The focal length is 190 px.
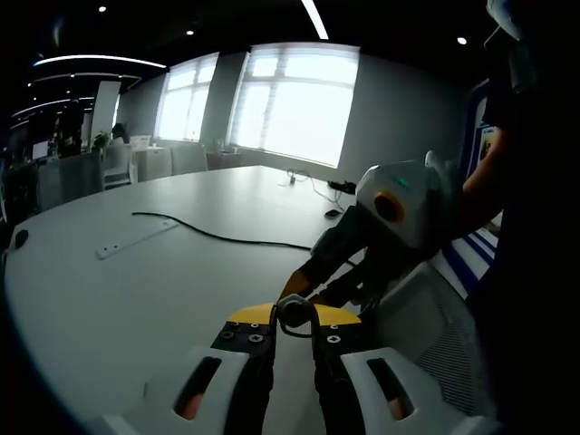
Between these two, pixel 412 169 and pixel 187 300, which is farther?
pixel 187 300

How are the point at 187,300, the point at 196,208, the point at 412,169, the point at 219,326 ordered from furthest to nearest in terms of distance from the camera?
the point at 196,208 > the point at 187,300 > the point at 219,326 > the point at 412,169

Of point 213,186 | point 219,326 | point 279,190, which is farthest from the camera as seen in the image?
point 279,190

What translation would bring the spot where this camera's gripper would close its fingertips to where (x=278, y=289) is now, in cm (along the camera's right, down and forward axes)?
(-3.5, 9.1, 27.5)

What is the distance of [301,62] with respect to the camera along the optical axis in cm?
207.5

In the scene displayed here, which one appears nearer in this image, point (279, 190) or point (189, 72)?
point (279, 190)

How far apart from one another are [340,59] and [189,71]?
3.228m

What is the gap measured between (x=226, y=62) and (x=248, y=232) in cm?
358.3

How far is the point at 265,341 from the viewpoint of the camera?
7.0 cm

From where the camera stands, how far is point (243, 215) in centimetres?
72.3

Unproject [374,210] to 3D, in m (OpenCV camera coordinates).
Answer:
(0.068, -0.007, 0.149)

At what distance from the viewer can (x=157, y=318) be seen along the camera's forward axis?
0.233m

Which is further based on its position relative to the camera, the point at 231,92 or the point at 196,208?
the point at 231,92

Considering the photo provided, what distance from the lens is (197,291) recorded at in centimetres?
32.5

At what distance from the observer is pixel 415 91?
5.146ft

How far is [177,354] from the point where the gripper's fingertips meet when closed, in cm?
23.6

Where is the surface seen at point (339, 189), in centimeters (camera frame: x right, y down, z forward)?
(41.8, -26.8, 168.5)

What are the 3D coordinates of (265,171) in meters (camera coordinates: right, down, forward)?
(-0.266, -0.468, 1.824)

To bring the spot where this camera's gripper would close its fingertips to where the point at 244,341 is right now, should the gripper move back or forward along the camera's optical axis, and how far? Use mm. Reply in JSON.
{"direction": "back", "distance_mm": 48}

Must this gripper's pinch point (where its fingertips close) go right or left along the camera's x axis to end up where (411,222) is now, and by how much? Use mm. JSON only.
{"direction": "right", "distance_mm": 81}

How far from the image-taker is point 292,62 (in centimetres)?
212.7

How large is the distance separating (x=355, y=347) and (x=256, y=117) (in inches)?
120.25

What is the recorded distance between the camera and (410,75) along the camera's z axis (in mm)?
1518

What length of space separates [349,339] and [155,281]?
398 millimetres

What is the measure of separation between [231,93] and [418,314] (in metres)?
3.491

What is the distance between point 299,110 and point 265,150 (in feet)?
2.502

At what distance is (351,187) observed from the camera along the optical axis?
68.00 inches
